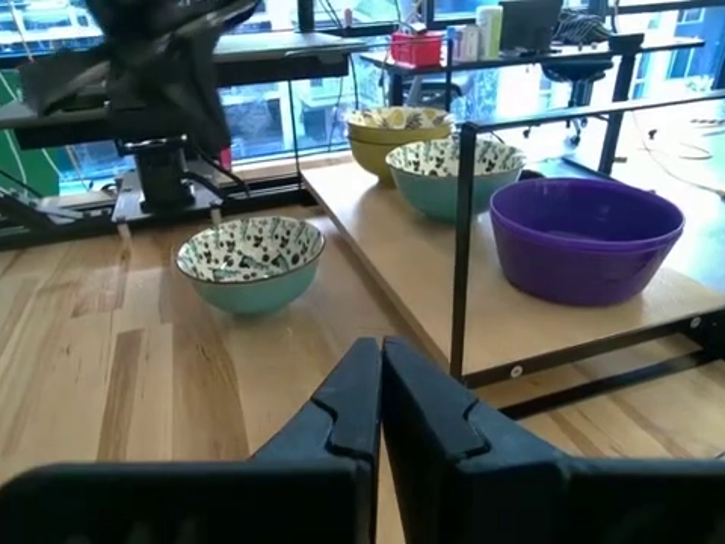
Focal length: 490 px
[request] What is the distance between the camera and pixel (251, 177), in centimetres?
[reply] 66.8 centimetres
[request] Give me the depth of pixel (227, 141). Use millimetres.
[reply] 354 millimetres
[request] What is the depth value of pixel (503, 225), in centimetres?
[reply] 33.1 centimetres
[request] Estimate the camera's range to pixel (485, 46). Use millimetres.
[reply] 2175 millimetres
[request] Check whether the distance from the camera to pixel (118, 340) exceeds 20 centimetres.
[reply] Yes
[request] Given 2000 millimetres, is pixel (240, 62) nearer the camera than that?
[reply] Yes
